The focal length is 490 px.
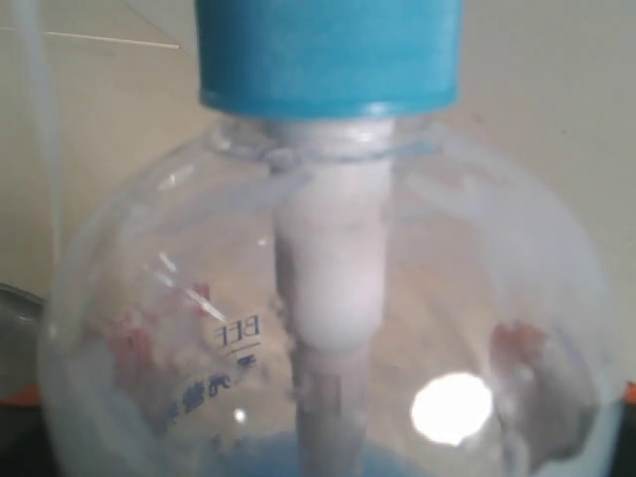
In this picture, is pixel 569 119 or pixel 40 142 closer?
pixel 569 119

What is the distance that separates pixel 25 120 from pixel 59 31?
27.9cm

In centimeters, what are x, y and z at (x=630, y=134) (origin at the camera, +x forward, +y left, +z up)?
(34.4, -21.9, 5.9)

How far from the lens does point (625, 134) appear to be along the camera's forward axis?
0.346m

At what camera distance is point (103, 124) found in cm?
49.4

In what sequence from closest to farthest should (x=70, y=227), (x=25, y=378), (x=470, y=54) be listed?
1. (x=25, y=378)
2. (x=70, y=227)
3. (x=470, y=54)

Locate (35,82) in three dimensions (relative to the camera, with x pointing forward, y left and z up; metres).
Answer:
(0.525, 0.298, 0.145)

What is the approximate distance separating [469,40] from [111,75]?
0.425m

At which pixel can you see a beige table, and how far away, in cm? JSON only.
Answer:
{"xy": [556, 119], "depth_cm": 37.7}

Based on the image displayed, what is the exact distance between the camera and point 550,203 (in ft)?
1.257

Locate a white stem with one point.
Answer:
(333, 268)

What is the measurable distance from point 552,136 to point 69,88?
484 mm

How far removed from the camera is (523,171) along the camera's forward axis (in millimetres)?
397

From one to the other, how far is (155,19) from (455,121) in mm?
591

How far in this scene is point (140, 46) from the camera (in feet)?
2.381

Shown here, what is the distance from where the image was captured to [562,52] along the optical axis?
0.365 meters

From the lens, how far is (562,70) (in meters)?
0.368

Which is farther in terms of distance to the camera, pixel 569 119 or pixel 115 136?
pixel 115 136

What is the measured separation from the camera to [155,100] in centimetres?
58.0
